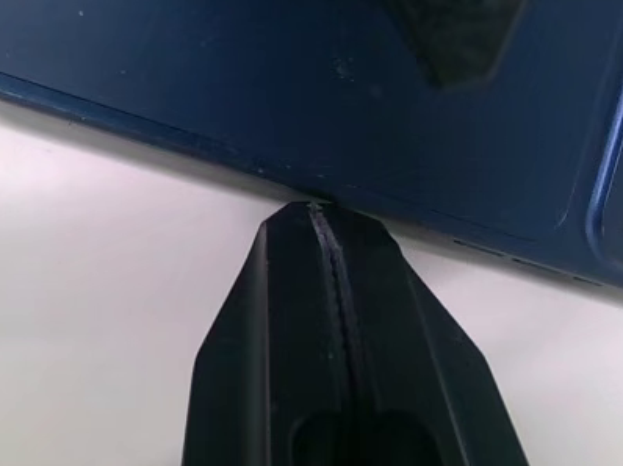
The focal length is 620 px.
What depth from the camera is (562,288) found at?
0.14 m

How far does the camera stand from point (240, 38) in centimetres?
9.1

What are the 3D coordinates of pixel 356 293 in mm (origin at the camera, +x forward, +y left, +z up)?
(70, -5, -7)

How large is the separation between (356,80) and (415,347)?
49 millimetres

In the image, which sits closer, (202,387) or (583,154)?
(202,387)

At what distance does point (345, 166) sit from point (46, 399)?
0.06 metres

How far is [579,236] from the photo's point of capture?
12.4cm

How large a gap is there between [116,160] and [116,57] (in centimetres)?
2.1

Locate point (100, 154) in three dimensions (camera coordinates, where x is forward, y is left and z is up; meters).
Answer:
(0.101, 0.035, 0.013)

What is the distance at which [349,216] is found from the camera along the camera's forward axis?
0.08 metres

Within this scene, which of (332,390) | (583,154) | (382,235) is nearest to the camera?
(332,390)

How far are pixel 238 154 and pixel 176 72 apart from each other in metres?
0.01

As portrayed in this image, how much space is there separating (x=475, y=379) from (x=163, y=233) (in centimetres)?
5.8

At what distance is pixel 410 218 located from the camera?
0.10m

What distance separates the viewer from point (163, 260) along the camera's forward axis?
10.2 centimetres

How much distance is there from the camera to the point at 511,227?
0.12 m

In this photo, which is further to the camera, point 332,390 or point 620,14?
point 620,14

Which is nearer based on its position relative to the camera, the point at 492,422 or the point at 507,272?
the point at 492,422

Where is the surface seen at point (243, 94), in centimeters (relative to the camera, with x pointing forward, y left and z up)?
(9.2, 1.0, 2.1)

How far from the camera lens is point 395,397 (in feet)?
0.19

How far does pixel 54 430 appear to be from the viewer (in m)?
0.10

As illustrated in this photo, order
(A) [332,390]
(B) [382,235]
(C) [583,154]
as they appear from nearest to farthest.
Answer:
(A) [332,390] → (B) [382,235] → (C) [583,154]

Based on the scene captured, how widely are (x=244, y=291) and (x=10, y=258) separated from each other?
46 millimetres
